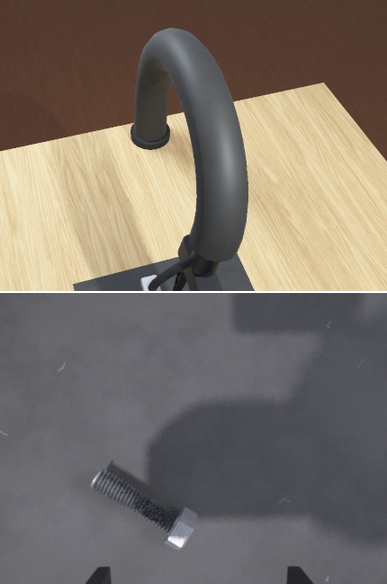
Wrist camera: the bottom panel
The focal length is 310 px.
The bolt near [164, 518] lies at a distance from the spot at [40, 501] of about 2.3 inches.
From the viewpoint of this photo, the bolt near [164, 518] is 5.1 inches away.
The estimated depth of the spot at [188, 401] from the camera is 5.5 inches.
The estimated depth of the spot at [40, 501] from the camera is 5.5 inches.
